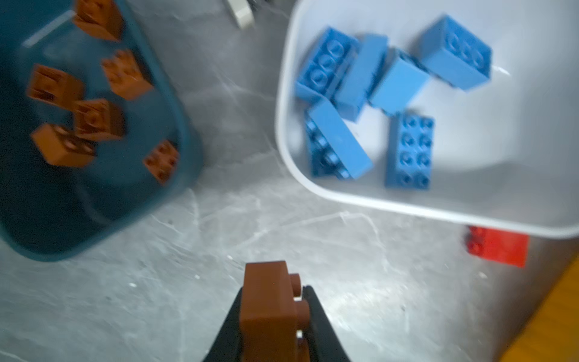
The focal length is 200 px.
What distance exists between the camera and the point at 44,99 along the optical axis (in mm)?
201

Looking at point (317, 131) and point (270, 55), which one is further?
point (270, 55)

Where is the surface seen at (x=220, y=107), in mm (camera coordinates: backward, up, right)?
(-215, 74, -62)

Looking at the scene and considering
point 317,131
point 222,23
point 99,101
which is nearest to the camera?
point 317,131

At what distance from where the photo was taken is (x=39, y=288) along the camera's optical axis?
21.9 centimetres

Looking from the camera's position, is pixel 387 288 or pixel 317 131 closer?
pixel 317 131

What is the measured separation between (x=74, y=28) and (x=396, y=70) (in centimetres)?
33.3

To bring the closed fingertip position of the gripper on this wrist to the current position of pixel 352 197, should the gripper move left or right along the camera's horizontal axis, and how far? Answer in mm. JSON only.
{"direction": "right", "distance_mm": 53}

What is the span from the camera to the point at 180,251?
0.700ft

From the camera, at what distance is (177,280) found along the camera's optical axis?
0.212m

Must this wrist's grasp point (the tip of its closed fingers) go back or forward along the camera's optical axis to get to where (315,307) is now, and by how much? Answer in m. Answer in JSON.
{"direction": "back", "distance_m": 0.017}

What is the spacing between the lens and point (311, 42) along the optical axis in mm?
188

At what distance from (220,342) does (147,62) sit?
177 millimetres

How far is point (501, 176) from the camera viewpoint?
0.203 m

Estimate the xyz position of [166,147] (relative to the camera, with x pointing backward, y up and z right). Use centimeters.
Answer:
(-19.6, 3.1, -10.9)

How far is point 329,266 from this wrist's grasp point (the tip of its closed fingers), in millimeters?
127

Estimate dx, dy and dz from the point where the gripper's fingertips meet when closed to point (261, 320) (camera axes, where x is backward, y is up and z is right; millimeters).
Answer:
(32, 11, -5)

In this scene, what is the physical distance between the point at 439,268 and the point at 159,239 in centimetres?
28.9

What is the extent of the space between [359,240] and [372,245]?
14mm

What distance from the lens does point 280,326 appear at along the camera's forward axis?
0.063m

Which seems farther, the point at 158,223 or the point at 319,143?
the point at 158,223

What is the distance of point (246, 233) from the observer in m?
0.211

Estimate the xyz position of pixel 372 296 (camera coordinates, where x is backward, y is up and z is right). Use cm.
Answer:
(-20.3, -10.7, 9.4)

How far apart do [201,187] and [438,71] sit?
0.826ft

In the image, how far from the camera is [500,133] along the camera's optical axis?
203 mm

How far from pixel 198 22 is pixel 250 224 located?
0.694 feet

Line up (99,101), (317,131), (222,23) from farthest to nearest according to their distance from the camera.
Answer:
1. (222,23)
2. (99,101)
3. (317,131)
